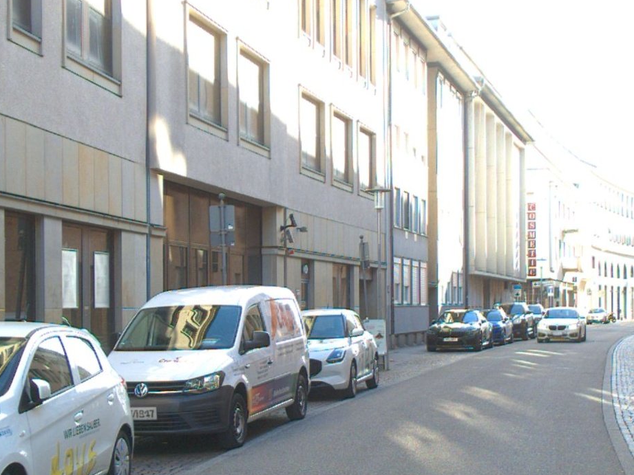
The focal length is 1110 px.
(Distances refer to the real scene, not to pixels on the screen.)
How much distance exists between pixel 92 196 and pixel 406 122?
26077 millimetres

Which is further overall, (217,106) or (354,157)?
(354,157)

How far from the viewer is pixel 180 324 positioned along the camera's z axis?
1522 cm

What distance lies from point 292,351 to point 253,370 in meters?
1.91

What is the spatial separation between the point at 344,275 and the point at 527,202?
4312 cm

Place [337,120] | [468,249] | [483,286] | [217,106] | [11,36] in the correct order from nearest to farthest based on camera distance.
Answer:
[11,36] → [217,106] → [337,120] → [468,249] → [483,286]

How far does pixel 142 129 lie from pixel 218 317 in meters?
6.38

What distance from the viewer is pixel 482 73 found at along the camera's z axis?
63.3 meters

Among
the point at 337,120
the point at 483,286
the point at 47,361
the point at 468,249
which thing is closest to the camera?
the point at 47,361

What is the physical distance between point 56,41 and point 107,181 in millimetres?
2582

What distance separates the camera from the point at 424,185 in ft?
148

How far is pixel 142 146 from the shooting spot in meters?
19.6

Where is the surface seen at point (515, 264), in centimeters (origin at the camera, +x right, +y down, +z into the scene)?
(1295, 173, 7274)

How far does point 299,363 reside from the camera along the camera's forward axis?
49.7ft

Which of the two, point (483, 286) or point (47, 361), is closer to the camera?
point (47, 361)

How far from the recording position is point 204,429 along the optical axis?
11903 mm

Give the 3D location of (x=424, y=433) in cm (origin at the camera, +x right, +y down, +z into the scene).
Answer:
(125, 218, 1292)

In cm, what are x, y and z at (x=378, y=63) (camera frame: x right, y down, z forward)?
(206, -560, 3803)

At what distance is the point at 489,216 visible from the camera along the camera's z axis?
62346mm

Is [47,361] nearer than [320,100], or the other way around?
[47,361]

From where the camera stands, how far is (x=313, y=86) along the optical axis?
3091cm

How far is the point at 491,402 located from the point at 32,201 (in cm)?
739

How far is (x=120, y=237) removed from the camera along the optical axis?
18725mm
